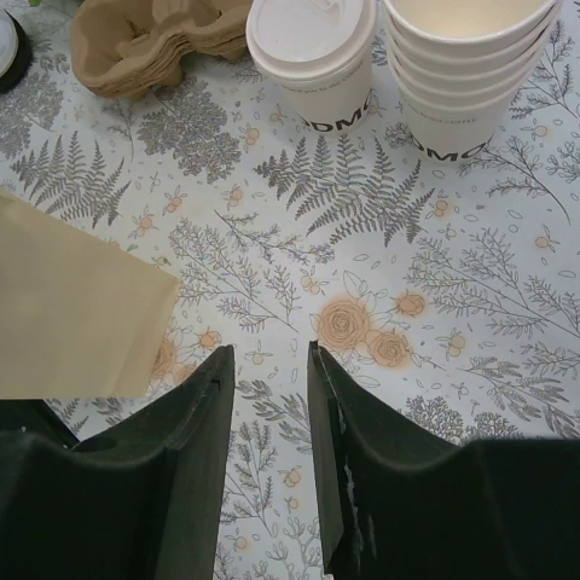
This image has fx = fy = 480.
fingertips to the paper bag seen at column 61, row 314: 21.4 centimeters
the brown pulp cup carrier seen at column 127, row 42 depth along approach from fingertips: 41.3 centimeters
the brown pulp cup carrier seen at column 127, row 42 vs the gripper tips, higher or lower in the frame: higher
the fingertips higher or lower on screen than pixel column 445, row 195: lower
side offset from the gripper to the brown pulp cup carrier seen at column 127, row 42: 14.8 centimeters to the left
